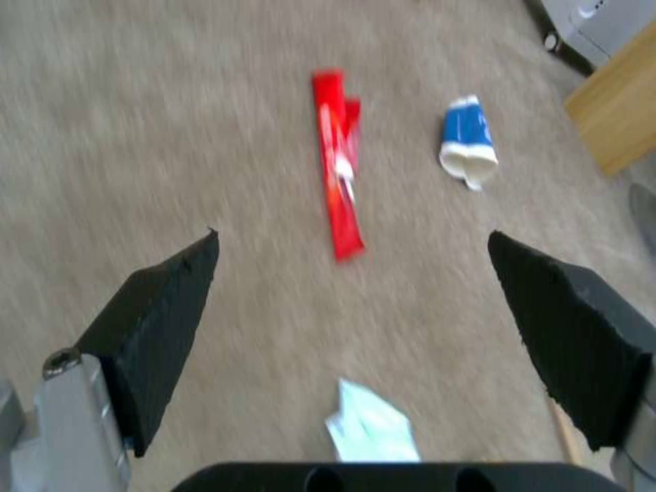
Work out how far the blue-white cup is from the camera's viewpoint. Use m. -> 0.550
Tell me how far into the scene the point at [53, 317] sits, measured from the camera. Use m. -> 0.254
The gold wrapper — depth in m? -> not visible
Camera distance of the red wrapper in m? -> 0.438
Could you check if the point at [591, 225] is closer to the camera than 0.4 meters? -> no
